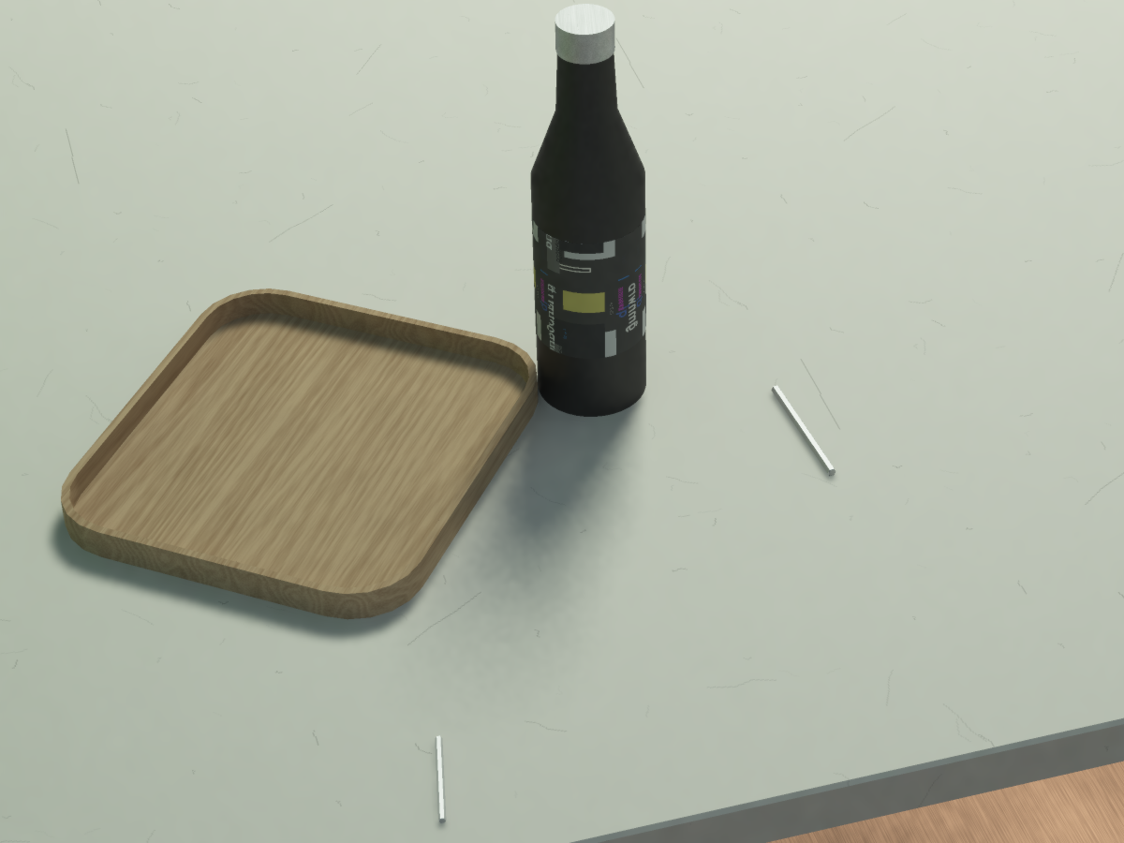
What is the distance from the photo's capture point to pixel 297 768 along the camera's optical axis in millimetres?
1290

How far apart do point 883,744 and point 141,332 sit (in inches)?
20.25

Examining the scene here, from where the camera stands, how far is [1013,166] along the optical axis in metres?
1.67

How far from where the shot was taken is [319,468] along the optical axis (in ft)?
4.78

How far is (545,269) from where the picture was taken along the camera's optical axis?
1442mm

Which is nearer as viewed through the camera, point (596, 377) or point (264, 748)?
point (264, 748)

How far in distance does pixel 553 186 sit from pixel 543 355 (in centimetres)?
11.4

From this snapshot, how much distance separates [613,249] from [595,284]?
2.3cm

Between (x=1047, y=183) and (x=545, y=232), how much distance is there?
0.38m

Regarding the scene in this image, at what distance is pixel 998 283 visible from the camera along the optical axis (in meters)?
1.58

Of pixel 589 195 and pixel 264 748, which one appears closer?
pixel 264 748

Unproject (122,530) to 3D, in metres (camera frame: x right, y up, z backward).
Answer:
(-0.228, -0.057, -1.421)

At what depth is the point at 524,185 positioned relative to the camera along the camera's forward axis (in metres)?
1.67

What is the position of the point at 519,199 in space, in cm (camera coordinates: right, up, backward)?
(-2.6, 13.4, -165.5)

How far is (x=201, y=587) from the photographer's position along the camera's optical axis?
1.39 meters

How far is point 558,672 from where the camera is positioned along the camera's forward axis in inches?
52.61

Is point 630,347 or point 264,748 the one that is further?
point 630,347

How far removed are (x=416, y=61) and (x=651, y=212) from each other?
23.1 cm

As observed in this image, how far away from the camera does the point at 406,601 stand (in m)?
1.38

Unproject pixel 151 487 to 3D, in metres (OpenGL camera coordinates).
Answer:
(-0.217, -0.035, -1.447)

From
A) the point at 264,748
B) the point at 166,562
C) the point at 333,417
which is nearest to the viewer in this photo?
the point at 264,748

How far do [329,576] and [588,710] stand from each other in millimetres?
162

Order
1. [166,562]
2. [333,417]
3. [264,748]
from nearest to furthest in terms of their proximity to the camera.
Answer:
[264,748] → [166,562] → [333,417]
